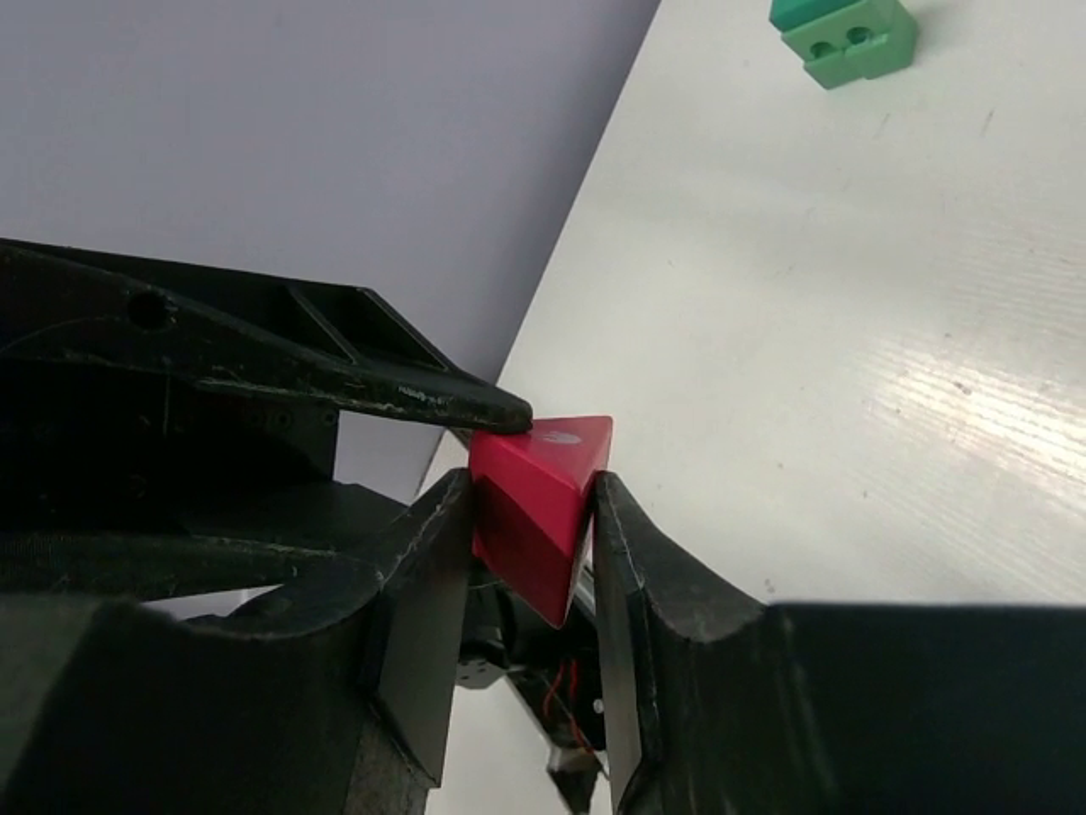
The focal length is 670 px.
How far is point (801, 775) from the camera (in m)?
0.030
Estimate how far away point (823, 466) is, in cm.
40.3
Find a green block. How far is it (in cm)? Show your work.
Position in the image: (844, 33)
Edge pixels: (786, 44), (915, 44)
Span in the image = 915 − 786 = 129 px
True span ≈ 7.8 cm
Depth = focal length × true span ÷ span in the image = 670 × 7.8 ÷ 129 = 40.5 cm
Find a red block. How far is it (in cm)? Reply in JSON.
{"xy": [540, 484], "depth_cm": 13.4}
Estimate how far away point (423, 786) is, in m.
0.101
